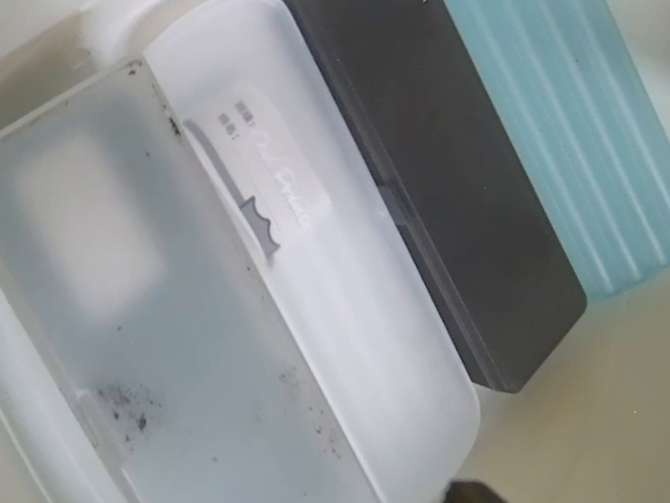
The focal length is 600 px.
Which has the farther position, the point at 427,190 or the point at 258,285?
the point at 427,190

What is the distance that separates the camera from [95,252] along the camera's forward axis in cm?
16.8

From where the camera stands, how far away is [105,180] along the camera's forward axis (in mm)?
169

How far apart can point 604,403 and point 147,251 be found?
0.244 metres

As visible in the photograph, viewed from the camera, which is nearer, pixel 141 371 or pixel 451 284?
pixel 141 371

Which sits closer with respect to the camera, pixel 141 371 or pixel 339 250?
pixel 141 371

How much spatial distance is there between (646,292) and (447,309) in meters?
0.126

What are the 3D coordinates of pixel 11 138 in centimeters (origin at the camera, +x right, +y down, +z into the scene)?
(-8.9, -2.9, 15.1)

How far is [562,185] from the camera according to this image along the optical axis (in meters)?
0.353

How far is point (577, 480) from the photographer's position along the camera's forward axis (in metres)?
0.315

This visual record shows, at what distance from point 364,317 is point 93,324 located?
14.5 cm

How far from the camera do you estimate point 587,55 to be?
0.339 m

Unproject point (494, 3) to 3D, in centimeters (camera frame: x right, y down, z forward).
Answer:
(7.3, -11.4, 32.1)

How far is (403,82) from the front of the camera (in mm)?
282

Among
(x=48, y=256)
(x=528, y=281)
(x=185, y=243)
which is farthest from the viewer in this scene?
(x=528, y=281)

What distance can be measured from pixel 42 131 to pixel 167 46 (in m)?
0.089

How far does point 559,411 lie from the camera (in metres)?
0.349

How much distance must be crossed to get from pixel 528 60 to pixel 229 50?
0.526 feet

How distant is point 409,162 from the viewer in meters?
0.285

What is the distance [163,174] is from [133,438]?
2.94 inches

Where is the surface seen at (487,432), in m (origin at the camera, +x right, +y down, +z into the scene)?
(0.066, 0.080, 0.344)

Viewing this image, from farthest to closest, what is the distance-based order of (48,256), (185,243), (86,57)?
(86,57), (185,243), (48,256)

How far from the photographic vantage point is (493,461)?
0.336 metres
